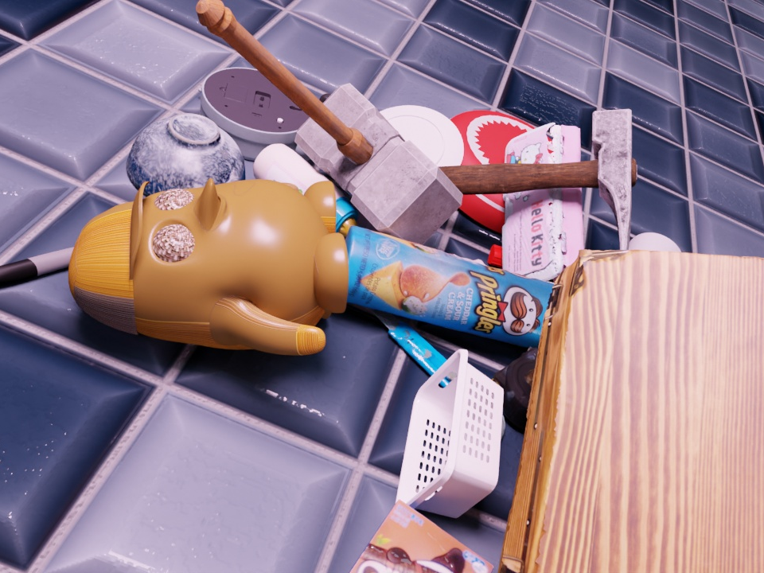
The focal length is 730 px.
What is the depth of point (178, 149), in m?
0.697
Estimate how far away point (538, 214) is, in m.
0.775
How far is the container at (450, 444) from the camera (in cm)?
59.3
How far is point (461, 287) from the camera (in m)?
0.672
